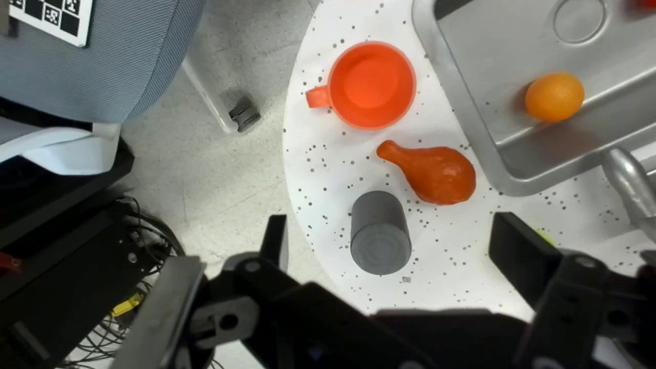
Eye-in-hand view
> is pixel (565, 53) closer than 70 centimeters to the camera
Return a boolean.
true
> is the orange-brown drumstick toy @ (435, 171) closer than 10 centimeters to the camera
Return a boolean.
false
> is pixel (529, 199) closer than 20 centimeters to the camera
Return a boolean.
false
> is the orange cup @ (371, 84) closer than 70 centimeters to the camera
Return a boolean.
true
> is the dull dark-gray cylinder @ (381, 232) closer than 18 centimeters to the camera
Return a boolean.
false
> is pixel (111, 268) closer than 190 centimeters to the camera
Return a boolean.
true
